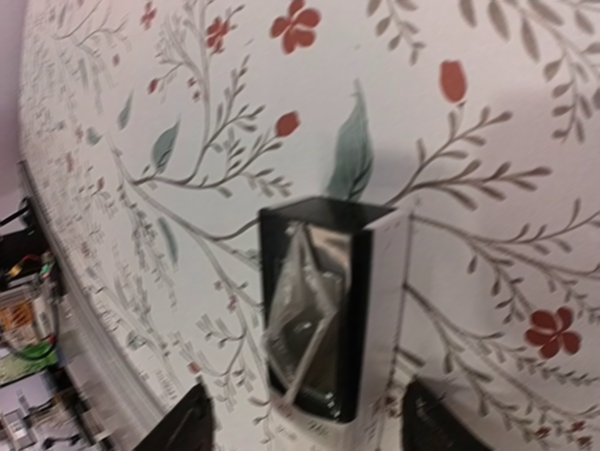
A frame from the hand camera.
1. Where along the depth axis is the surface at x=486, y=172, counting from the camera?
0.068 m.
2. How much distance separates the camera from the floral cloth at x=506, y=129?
0.063 m.
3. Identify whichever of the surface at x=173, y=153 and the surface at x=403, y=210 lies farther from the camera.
The surface at x=173, y=153.
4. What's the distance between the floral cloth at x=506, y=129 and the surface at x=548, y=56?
0.019 m.
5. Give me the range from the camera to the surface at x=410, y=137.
0.077 m.
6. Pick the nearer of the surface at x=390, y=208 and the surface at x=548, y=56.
The surface at x=548, y=56.
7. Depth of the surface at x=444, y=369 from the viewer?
0.085 m.
